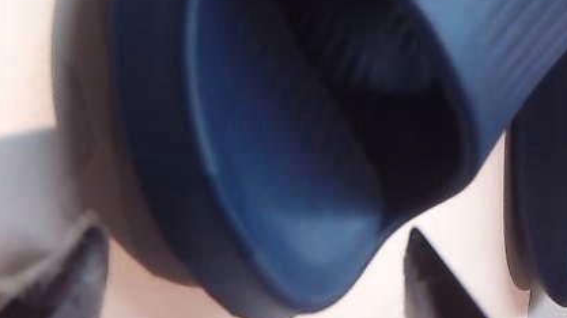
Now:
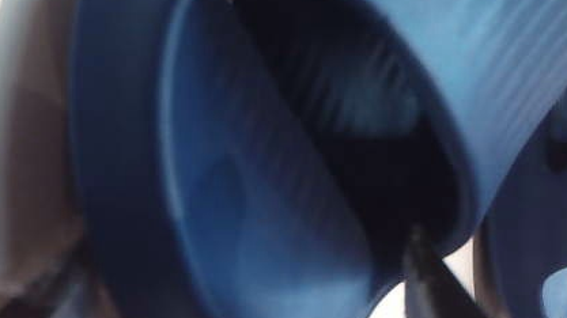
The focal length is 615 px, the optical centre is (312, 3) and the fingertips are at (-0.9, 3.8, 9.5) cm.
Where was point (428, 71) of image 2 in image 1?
[427, 17]
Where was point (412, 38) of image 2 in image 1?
out of view
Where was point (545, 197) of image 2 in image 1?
out of view
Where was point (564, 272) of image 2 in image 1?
out of view
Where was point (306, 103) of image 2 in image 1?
[322, 56]
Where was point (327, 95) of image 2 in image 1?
[342, 51]
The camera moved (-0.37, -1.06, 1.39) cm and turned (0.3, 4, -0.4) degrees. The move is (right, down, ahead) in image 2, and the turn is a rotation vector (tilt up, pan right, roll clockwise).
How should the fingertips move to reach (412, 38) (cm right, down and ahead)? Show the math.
Match in image 1: out of view, so can't triangulate
Depth ≈ 10.0 cm
Right of the camera = (x - centre x) * depth / focal length = (412 - 312) * 10.0 / 615 = 1.6 cm
Down from the camera = (y - centre y) * depth / focal length = (38 - 3) * 10.0 / 615 = 0.6 cm
From the fingertips = (right, down, depth) - fingertips = (1.6, 0.6, 10.0) - (-0.9, 3.8, 9.5) = (2.5, -3.2, 0.5) cm
Is that point where the fingertips would close? no
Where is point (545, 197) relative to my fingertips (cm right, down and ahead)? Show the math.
Match in image 1: out of view, so can't triangulate
Depth ≈ 25.3 cm
Right of the camera = (x - centre x) * depth / focal length = (545 - 312) * 25.3 / 615 = 9.6 cm
Down from the camera = (y - centre y) * depth / focal length = (197 - 3) * 25.3 / 615 = 8.0 cm
From the fingertips = (right, down, depth) - fingertips = (9.6, 8.0, 25.3) - (-0.9, 3.8, 9.5) = (10.5, 4.2, 15.8) cm
Is that point where the fingertips would close? no
